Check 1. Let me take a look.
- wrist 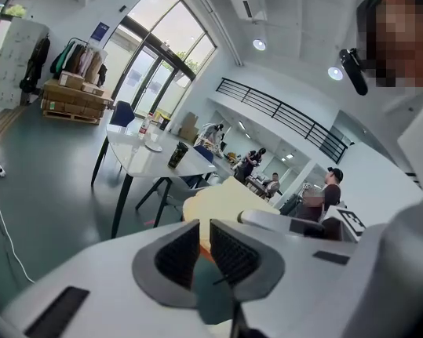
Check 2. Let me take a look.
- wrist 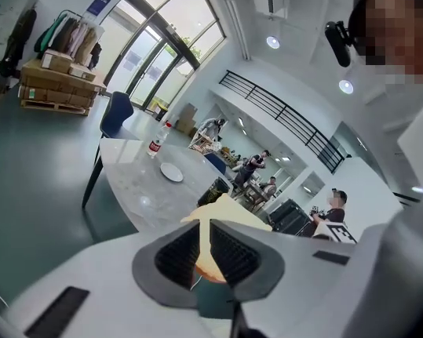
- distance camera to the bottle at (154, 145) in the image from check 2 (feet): 2.1
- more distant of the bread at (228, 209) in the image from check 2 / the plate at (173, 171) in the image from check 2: plate
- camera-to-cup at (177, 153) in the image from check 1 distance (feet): 2.6
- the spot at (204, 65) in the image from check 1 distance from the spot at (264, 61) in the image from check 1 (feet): 8.9
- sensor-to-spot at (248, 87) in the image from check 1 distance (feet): 14.7
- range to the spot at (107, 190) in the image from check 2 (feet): 3.2
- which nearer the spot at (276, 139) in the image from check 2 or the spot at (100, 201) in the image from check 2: spot at (100, 201) in the image from check 2
